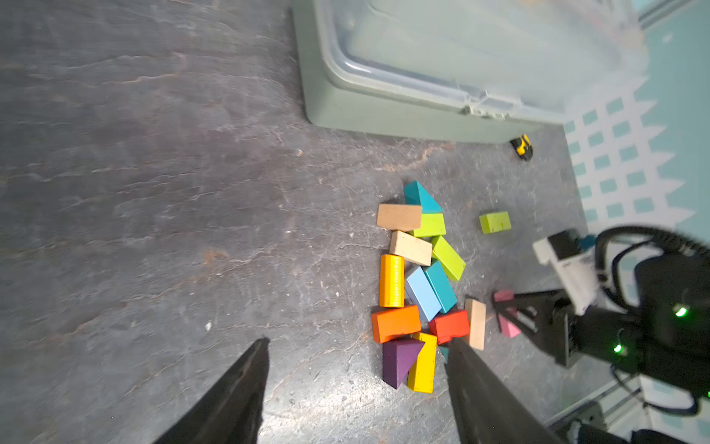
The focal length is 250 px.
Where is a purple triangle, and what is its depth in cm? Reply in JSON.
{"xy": [400, 350], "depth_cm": 27.3}
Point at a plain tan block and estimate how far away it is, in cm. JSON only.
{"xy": [408, 247], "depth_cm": 32.5}
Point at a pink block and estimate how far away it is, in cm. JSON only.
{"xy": [511, 330], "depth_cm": 38.5}
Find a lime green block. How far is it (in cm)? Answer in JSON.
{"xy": [496, 221], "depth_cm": 41.9}
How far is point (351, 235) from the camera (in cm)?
30.8
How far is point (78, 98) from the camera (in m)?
0.215
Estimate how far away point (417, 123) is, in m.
0.327
